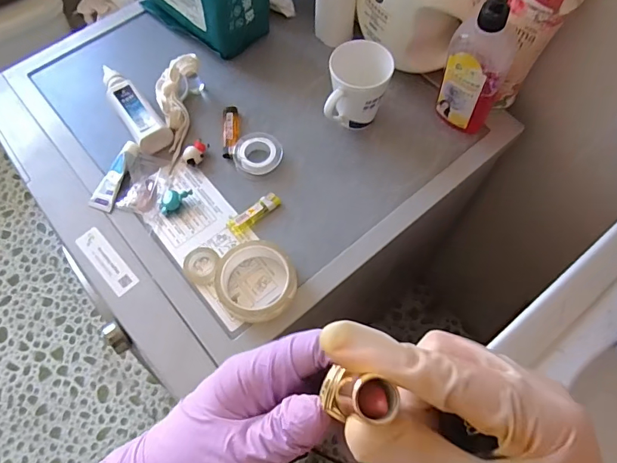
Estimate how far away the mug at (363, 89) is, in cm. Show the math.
Edges: (359, 39), (359, 128)
Actual span ≈ 12.0 cm
Apparent span = 128 − 39 = 89 px
Focal length ≈ 450 px
Depth = focal length × actual span / apparent span = 450 × 12.0 / 89 = 60.7 cm
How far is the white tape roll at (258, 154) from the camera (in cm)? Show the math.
Edges: (232, 154), (283, 154)
Actual span ≈ 7.1 cm
Apparent span = 283 − 232 = 51 px
Depth = focal length × actual span / apparent span = 450 × 7.1 / 51 = 62.6 cm
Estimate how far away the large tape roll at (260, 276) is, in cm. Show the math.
Edges: (213, 281), (297, 281)
Actual span ≈ 10.2 cm
Apparent span = 297 − 213 = 84 px
Depth = focal length × actual span / apparent span = 450 × 10.2 / 84 = 54.6 cm
